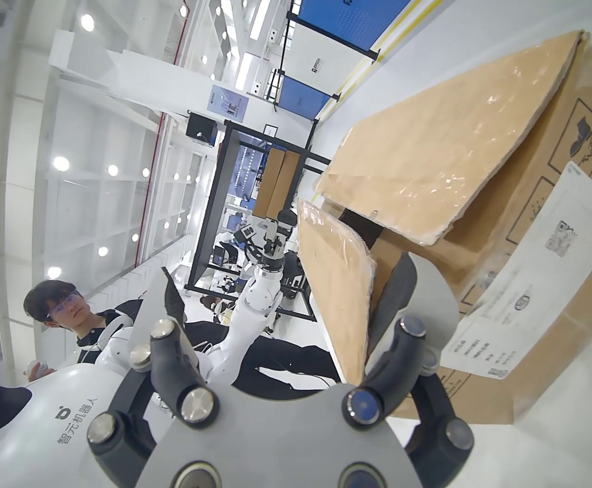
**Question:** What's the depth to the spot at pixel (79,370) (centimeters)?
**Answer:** About 39.8 centimeters from the camera.

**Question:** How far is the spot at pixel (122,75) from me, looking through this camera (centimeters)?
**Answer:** It's roughly 315.2 centimeters from the lens.

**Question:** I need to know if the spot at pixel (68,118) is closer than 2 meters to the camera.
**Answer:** no

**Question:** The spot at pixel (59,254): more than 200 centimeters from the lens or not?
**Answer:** yes

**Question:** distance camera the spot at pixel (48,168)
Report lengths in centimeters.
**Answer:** Depth: 314.7 centimeters.

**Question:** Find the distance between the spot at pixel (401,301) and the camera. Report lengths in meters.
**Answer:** The camera is 0.080 meters from the spot at pixel (401,301).

